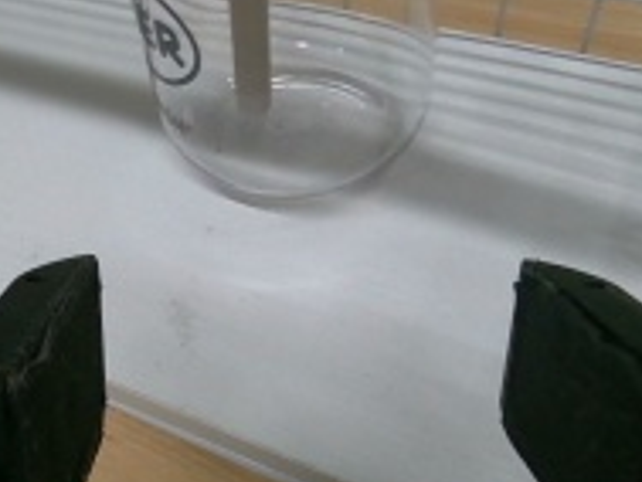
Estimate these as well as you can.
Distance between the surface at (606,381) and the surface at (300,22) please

97 mm

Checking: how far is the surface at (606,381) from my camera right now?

84 mm

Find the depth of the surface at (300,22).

152 mm

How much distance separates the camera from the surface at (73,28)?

253 mm

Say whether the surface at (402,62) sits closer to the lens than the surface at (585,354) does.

Nope

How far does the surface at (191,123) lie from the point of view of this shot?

174 mm

